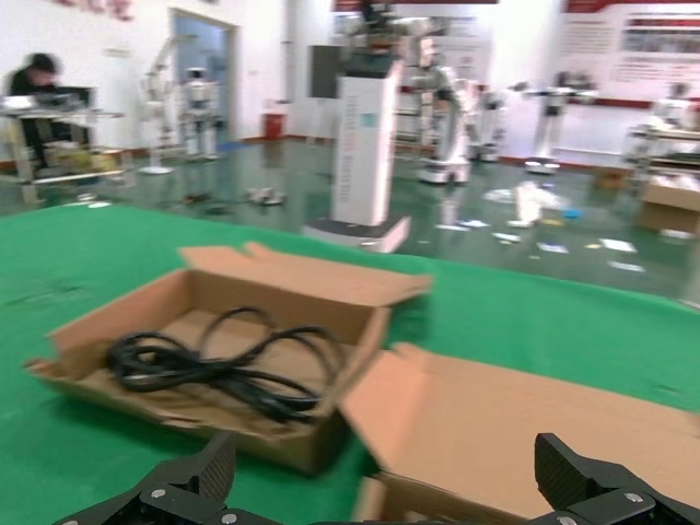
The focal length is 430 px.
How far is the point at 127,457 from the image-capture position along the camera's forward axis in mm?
311

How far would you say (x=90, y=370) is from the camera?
391 millimetres

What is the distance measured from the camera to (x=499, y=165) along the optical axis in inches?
261.45

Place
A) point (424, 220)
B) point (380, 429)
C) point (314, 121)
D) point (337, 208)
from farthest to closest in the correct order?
point (314, 121) → point (424, 220) → point (337, 208) → point (380, 429)

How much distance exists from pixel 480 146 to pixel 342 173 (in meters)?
4.511

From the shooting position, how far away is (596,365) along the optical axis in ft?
1.528

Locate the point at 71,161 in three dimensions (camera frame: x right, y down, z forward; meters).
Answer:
(-2.880, -1.066, 4.351)

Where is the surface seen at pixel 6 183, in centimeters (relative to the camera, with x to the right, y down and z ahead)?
(-358.0, -84.8, 437.8)

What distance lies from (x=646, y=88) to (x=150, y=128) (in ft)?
21.762

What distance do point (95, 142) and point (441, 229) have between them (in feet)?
12.267

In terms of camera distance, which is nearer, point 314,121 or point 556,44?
point 556,44

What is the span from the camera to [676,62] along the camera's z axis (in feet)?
18.043

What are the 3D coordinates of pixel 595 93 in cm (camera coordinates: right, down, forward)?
(334.9, -236.5, 584.2)

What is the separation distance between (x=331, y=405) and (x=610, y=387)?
306mm

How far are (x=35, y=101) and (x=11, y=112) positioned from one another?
0.931 feet

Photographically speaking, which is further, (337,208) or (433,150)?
(433,150)

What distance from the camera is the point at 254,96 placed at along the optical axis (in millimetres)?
6760

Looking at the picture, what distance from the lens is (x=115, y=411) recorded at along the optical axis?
1.162 feet

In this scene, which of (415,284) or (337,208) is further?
(337,208)

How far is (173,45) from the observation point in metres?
5.642

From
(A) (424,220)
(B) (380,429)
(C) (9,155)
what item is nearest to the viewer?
(B) (380,429)

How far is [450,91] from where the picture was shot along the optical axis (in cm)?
496.6

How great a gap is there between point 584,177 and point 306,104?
14.777ft
